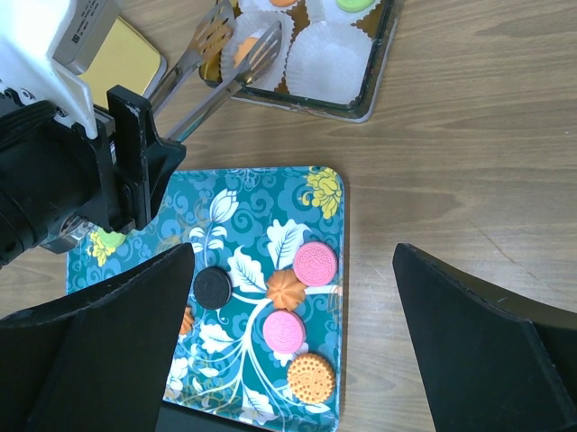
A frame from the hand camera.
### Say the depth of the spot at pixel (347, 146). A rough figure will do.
14 in

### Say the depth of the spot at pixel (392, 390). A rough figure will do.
13 in

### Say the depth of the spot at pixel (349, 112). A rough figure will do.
12 in

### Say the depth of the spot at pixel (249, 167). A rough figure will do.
15 in

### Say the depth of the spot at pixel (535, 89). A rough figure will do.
11 in

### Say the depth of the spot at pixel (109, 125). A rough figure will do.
7 in

